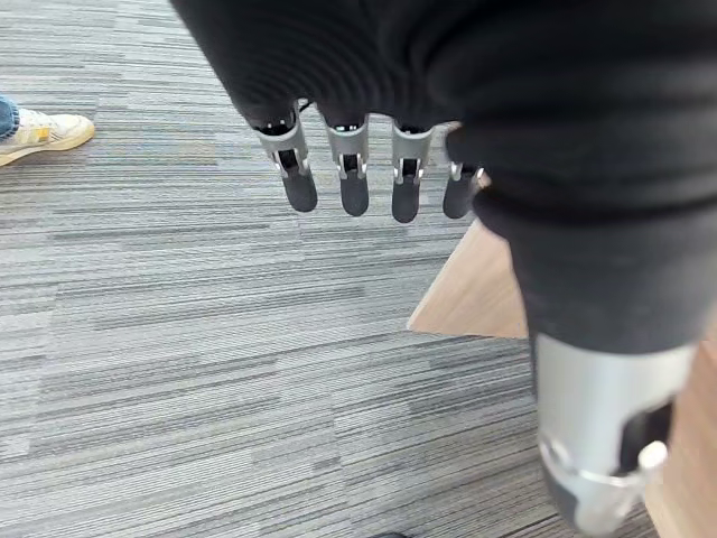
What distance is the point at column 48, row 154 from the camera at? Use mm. 742 mm
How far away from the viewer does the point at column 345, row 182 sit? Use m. 0.174 m
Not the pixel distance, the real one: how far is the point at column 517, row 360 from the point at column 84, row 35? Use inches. 55.1 in
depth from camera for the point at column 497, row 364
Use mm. 703 mm
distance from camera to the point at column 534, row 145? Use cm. 5.3 cm
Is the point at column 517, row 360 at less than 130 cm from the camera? yes
